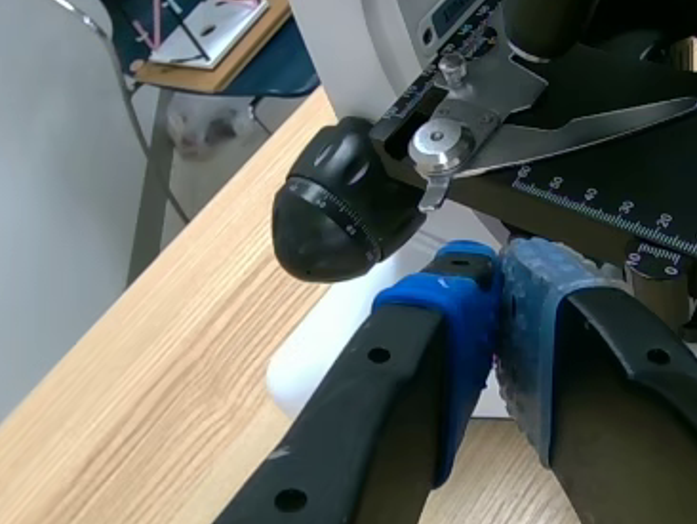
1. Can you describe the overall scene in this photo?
A gripper with blue-covered fingertips is reaching toward a microscope on a light wooden table. The microscope has a black stage with white scale markings, a metal clip and a large black knob. Behind the table, part of a dark blue chair with some items on its seat stands near a pale wall.
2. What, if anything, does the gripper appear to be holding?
No held object can be seen between the gripper's fingertips.
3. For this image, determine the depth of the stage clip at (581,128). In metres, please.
approx. 0.19 metres
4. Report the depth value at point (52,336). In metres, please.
approx. 1.36 metres
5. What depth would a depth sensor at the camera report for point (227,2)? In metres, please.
approx. 1.26 metres
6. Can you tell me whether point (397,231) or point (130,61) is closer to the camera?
point (397,231)
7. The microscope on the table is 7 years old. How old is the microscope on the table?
The microscope is 7 years old.
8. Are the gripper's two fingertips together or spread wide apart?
Together at the tips
